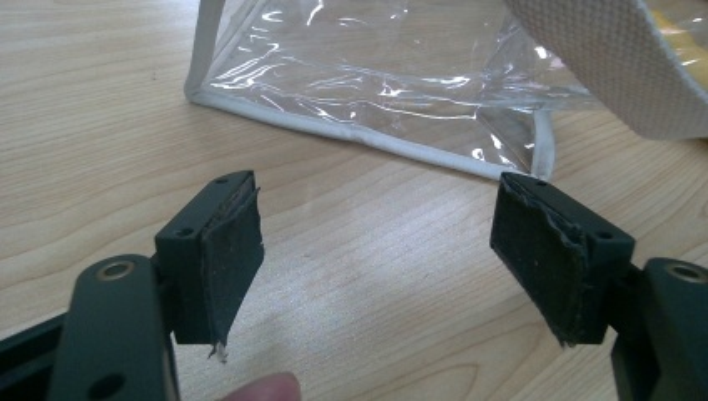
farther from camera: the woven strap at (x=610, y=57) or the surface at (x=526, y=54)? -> The surface at (x=526, y=54), it's more distant.
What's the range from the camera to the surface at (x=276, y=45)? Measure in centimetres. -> About 23.0 cm from the camera.
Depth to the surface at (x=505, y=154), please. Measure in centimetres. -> Looks like 21.3 cm.
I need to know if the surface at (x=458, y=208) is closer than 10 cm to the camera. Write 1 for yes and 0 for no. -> 0
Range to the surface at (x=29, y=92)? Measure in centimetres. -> I'd estimate 18.5 cm.
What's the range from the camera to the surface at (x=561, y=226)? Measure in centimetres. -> Approximately 8.0 cm.
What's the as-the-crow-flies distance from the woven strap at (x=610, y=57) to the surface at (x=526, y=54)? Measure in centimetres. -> The distance is about 19.7 cm.
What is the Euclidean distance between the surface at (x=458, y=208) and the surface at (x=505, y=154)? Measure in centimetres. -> 5.3 cm
